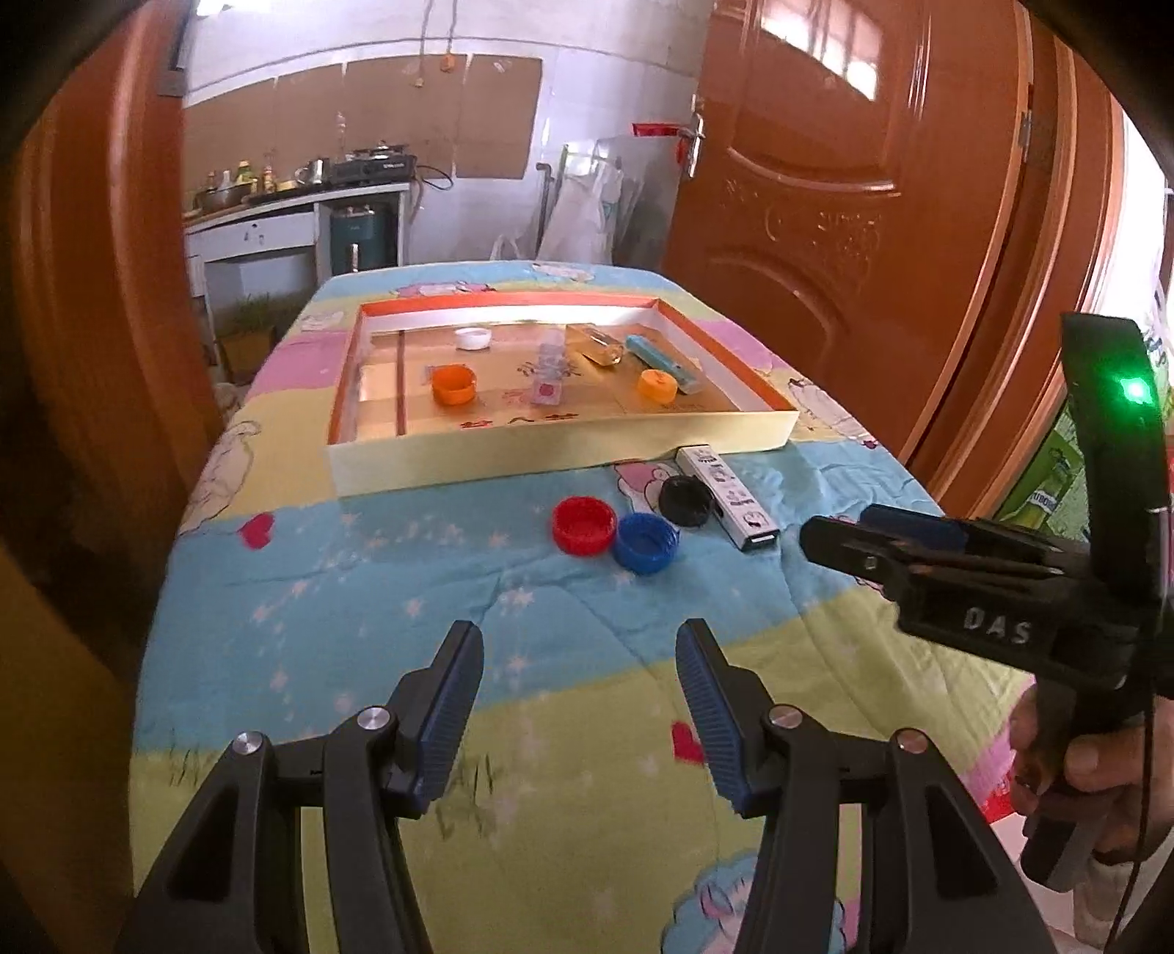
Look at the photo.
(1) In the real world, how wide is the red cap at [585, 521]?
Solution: 30 millimetres
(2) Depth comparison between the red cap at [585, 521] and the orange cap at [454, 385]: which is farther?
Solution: The orange cap
